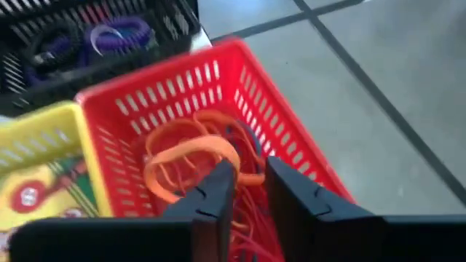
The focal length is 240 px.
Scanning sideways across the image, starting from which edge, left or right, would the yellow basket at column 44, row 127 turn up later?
Right.

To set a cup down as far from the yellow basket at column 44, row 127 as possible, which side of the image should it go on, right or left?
Right.

